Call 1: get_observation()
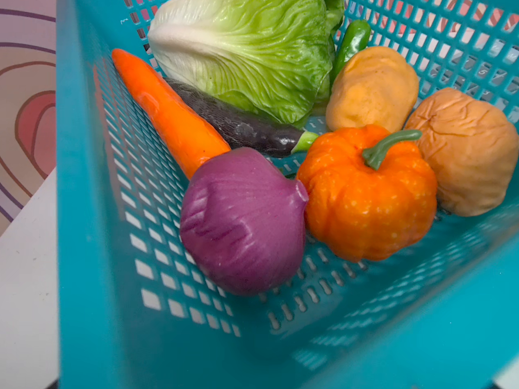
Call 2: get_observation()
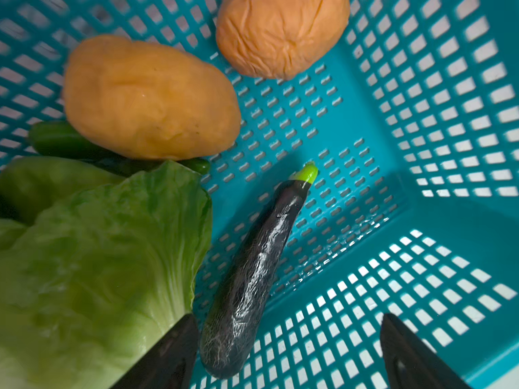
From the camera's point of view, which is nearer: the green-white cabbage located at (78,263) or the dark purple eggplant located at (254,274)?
The green-white cabbage

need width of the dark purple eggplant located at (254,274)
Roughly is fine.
3 cm

